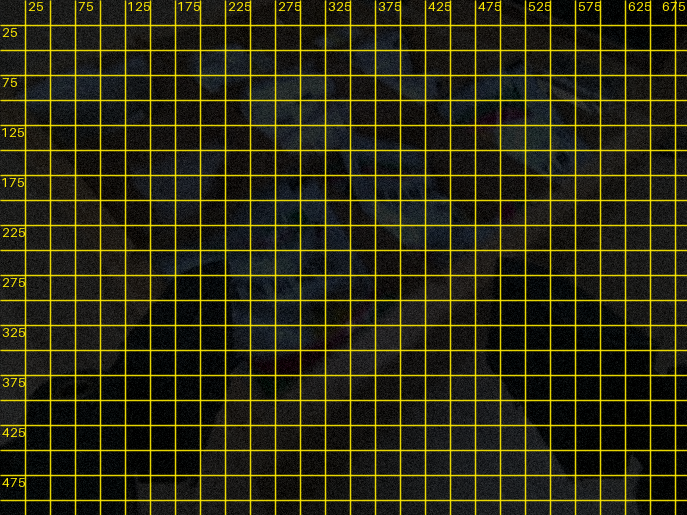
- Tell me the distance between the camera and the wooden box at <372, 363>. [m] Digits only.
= 0.131
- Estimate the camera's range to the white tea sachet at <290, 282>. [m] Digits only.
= 0.159
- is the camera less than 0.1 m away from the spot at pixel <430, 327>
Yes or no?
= no
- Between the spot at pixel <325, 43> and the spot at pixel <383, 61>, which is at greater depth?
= spot at pixel <325, 43>
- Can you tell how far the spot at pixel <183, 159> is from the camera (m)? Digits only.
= 0.212
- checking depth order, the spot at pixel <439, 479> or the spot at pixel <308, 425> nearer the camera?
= spot at pixel <308, 425>
